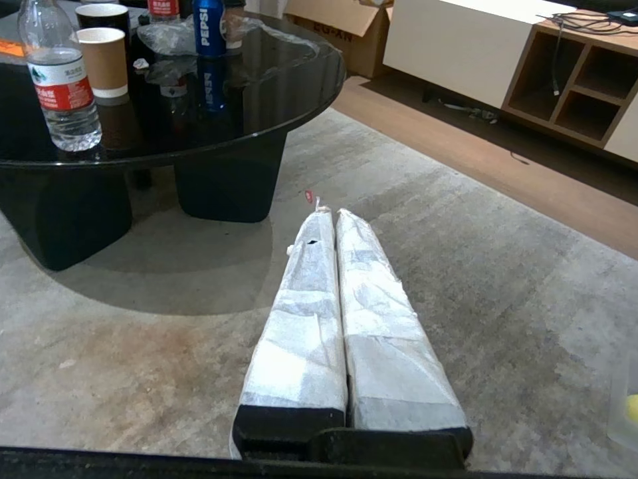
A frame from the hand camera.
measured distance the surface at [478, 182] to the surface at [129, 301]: 1132mm
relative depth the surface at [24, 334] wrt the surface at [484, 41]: -794mm
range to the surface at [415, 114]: 1839mm
